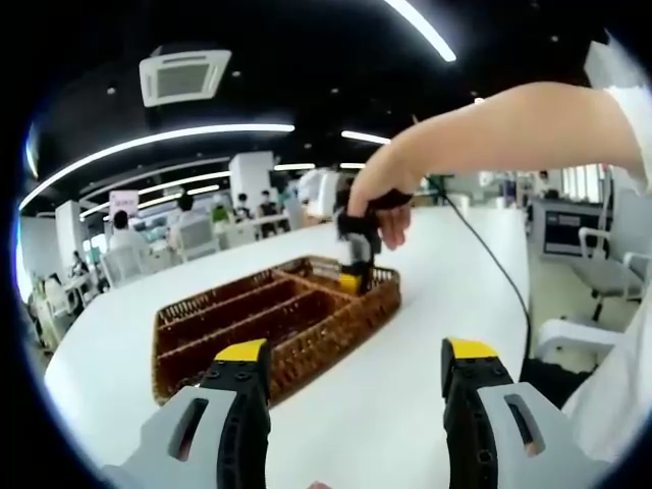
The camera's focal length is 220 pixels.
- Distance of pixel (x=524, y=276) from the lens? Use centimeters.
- 31.4 cm
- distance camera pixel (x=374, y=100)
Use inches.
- 113.6 in
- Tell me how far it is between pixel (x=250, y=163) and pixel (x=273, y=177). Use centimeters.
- 57.0 cm
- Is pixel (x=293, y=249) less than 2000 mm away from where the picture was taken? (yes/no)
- yes
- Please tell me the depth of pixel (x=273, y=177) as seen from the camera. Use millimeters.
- 3845 mm
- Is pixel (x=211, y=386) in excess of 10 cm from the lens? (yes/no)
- no
